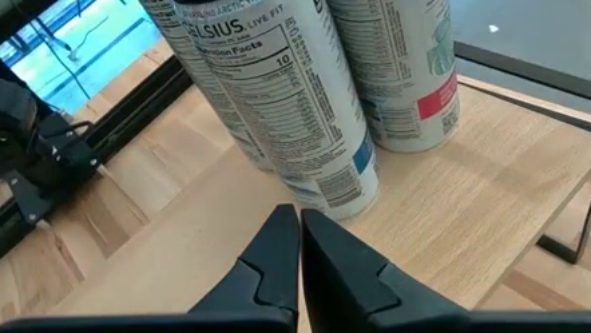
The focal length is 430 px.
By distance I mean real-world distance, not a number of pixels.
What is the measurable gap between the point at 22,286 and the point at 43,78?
105.93 inches

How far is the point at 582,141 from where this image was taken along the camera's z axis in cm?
24.1

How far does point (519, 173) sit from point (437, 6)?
10.5cm

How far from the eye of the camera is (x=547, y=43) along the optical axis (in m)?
1.592

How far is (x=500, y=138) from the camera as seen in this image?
10.14 inches

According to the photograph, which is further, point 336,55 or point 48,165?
point 48,165

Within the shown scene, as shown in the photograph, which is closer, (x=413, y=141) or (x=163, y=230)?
(x=413, y=141)

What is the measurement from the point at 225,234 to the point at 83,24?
10.900 ft

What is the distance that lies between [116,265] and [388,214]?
0.616 ft

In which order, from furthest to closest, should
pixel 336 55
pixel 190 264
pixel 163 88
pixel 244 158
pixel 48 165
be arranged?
pixel 163 88, pixel 48 165, pixel 244 158, pixel 190 264, pixel 336 55

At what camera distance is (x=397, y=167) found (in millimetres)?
268

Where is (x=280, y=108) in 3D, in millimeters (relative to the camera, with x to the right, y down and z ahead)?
(-7, -26, 192)

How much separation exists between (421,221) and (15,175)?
62.7 cm

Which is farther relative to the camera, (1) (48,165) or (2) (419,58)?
(1) (48,165)

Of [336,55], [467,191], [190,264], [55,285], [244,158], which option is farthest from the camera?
[55,285]

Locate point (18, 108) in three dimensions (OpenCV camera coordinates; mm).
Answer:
(-342, -71, 506)

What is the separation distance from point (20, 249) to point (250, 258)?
0.621 metres

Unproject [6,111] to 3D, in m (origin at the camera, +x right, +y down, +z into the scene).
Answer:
(-0.347, -0.065, 0.491)

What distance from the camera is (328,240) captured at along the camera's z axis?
0.278 ft

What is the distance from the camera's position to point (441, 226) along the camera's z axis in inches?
9.43

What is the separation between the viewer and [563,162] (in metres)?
0.238

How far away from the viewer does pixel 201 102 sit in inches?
24.62

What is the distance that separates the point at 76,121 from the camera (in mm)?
712
